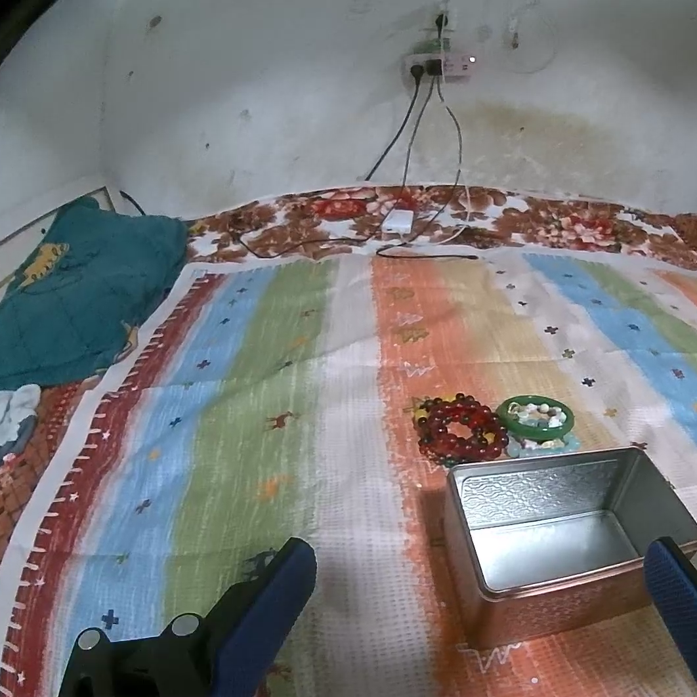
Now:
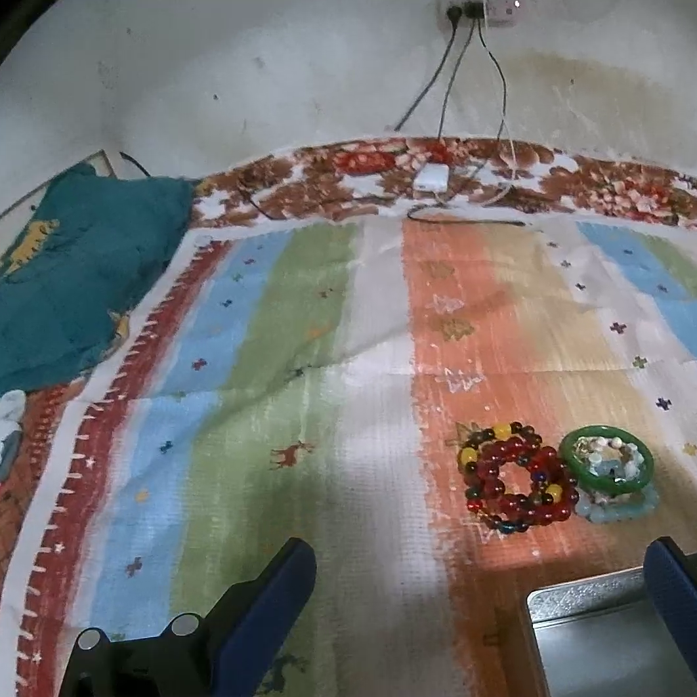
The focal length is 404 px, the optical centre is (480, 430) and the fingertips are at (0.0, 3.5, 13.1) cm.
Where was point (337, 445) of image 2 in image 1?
[318, 413]
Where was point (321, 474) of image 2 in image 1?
[304, 432]
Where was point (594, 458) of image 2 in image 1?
[522, 415]
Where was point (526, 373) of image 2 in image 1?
[469, 364]
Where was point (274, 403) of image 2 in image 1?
[268, 385]
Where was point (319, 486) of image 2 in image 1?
[303, 440]
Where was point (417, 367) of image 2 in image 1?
[382, 361]
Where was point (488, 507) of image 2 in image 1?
[436, 448]
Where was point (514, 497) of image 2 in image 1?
[456, 439]
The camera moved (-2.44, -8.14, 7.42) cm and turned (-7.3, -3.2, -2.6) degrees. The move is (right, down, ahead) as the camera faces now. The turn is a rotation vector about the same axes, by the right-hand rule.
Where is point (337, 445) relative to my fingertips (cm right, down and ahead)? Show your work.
Match in image 1: (318, 413)
Lens distortion: small
Corrected for the turn = (318, 413) rotated by (7.3, 3.2, 2.6) degrees = (344, 355)
Parallax in y = 355 - 445 = -90 px
Pixels from centre = 355 - 430 = -75 px
Depth = (focal length * move down - pixels from centre * move ahead) / parallax = (404 * (-8.14) - (-75) * 7.42) / (-90) = (-3288.56 - (-556.5)) / (-90) = -2732.06 / (-90) = 30.4 cm
Right of the camera: about -11.2 cm
Down from the camera: about 1.2 cm
From the fingertips = (right, down, depth) - fingertips = (-11.2, 1.2, 30.4) - (0.0, 3.5, 13.1) = (-11.2, -2.3, 17.3) cm
If I closed now, would that point be between the fingertips? no
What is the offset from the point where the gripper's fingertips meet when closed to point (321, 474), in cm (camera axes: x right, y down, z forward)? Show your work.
Match in image 1: (304, 432)
Lens distortion: small
Corrected for the turn = (304, 432) rotated by (7.3, 3.2, 2.6) degrees = (330, 373)
Parallax in y = 373 - 474 = -101 px
Pixels from centre = 373 - 430 = -57 px
Depth = (focal length * move down - pixels from centre * move ahead) / parallax = (404 * (-8.14) - (-57) * 7.42) / (-101) = (-3288.56 - (-422.94)) / (-101) = -2865.62 / (-101) = 28.4 cm
Right of the camera: about -11.9 cm
Down from the camera: about 3.3 cm
From the fingertips = (right, down, depth) - fingertips = (-11.9, 3.3, 28.4) - (0.0, 3.5, 13.1) = (-11.9, -0.2, 15.3) cm
If I closed now, would that point be between the fingertips? no
